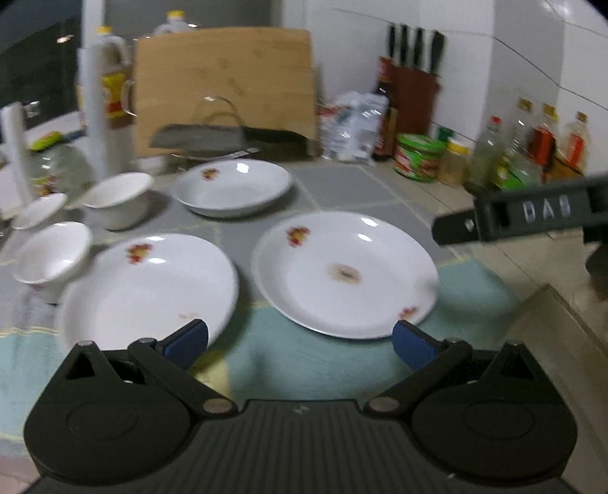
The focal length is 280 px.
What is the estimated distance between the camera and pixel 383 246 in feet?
1.033

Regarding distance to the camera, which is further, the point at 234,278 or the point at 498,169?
the point at 498,169

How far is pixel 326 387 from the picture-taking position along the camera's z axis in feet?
0.655

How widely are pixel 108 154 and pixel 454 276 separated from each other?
1.999 ft

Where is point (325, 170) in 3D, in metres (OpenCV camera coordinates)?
(0.049, -0.162, 0.533)

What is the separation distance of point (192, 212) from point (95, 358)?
1.149 ft

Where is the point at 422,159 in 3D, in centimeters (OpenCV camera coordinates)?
(23.8, -18.3, 49.4)

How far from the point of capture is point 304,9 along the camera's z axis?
1.656ft

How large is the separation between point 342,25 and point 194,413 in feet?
2.371

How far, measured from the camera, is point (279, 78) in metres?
0.474

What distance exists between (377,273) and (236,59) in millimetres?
462

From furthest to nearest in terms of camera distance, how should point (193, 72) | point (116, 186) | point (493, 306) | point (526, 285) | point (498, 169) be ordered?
point (498, 169) → point (193, 72) → point (116, 186) → point (526, 285) → point (493, 306)

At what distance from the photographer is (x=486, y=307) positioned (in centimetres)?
26.7

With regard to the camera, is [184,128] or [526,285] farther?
[184,128]

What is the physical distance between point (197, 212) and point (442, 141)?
504 mm

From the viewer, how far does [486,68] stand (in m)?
0.384

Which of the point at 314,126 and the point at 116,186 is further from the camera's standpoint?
the point at 314,126

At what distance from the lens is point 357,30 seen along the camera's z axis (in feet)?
1.649

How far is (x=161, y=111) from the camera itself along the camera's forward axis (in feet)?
1.408

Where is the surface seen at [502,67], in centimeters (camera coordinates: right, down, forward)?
(41.4, -38.2, 36.9)

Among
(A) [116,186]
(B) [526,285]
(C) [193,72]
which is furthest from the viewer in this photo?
(C) [193,72]

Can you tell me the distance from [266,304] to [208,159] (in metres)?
0.357

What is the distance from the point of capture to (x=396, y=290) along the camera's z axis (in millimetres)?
272
